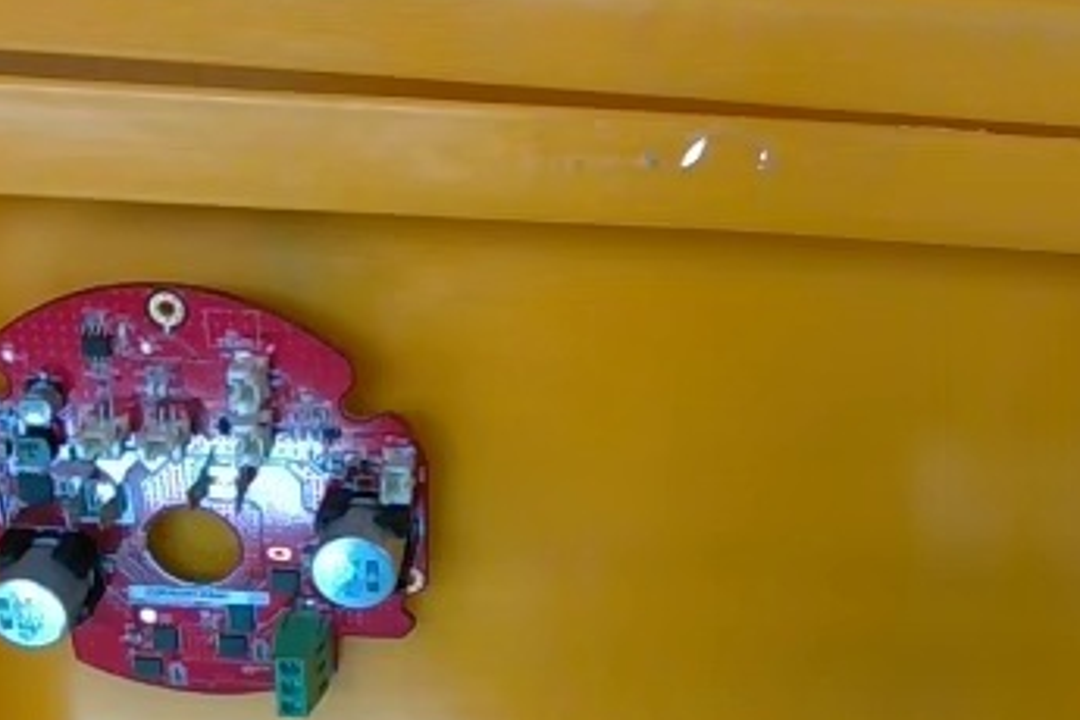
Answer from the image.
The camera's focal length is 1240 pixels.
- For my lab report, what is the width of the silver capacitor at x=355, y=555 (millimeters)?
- approximately 16 mm
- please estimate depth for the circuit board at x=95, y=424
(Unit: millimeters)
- approximately 225 mm
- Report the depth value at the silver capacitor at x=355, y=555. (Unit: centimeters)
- approximately 22.2 cm
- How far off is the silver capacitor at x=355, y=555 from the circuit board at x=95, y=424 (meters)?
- approximately 0.054 m
